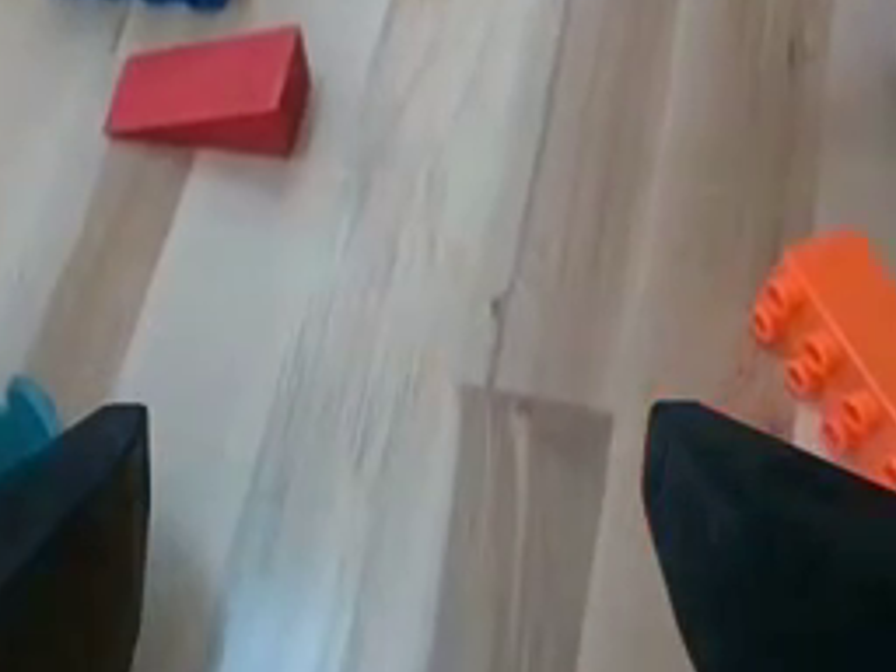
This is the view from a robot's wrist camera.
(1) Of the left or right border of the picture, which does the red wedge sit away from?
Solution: Right.
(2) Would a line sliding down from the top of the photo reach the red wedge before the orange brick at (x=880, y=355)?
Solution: Yes.
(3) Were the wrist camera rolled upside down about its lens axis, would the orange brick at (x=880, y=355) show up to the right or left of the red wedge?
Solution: Left.
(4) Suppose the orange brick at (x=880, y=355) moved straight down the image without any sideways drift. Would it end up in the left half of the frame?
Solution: No.
